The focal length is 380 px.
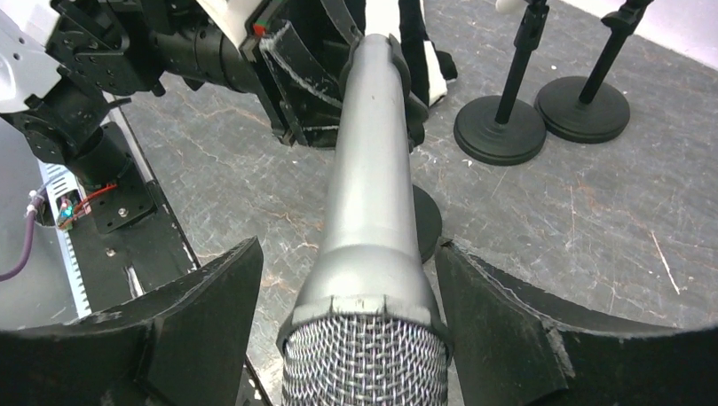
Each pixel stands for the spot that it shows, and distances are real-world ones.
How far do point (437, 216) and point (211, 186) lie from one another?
0.285m

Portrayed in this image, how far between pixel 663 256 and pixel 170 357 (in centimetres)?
46.7

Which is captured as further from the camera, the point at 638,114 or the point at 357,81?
the point at 638,114

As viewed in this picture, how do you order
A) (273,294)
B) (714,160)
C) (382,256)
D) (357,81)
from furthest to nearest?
1. (714,160)
2. (273,294)
3. (357,81)
4. (382,256)

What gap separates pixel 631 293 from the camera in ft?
1.219

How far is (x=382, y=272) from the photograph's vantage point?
0.107 meters

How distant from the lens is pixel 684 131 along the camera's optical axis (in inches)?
18.67

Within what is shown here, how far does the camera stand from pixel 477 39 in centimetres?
61.0

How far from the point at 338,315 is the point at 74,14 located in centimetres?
30.1

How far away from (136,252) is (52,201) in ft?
0.546

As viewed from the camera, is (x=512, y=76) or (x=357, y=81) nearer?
(x=357, y=81)

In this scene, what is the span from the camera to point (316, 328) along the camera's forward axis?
9.5 centimetres

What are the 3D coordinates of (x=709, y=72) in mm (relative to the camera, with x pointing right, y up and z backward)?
(477, 178, -527)

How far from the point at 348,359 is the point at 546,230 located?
386mm

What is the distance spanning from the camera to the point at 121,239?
17.59 inches

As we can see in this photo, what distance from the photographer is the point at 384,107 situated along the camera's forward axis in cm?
17.8

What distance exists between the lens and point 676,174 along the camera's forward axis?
0.442 m

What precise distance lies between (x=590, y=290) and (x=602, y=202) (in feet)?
0.361

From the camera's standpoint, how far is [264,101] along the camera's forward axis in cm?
25.9

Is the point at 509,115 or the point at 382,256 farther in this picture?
the point at 509,115

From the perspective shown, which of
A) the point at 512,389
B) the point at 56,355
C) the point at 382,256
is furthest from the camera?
the point at 382,256

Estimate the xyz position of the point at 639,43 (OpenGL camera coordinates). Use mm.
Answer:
(417, 237, -573)

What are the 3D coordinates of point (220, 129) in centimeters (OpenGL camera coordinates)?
(-19.9, 10.5, -54.5)
